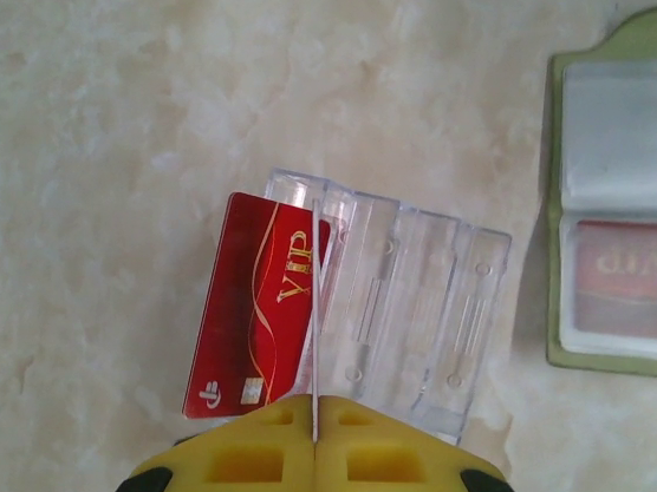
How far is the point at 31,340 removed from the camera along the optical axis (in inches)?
12.57

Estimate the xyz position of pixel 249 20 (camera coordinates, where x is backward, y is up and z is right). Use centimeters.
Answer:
(-28.5, 13.9, -4.8)

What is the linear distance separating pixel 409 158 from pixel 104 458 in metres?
0.28

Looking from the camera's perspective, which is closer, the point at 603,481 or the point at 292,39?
the point at 603,481

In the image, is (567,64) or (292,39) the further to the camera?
(292,39)

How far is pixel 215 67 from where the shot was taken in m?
0.29

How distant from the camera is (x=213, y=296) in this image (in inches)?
6.56

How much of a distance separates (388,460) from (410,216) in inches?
7.79

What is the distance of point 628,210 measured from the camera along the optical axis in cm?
22.5

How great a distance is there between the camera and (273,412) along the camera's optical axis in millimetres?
81

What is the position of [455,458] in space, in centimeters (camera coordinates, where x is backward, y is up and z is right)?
(-6.7, -3.1, 1.8)

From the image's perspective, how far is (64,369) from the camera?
312 millimetres

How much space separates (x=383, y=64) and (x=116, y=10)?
0.620ft

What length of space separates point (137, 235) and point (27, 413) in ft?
0.51

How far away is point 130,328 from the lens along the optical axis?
11.82 inches

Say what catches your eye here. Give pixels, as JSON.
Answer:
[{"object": "clear tiered stand", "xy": [415, 307]}]

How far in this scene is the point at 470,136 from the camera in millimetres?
253
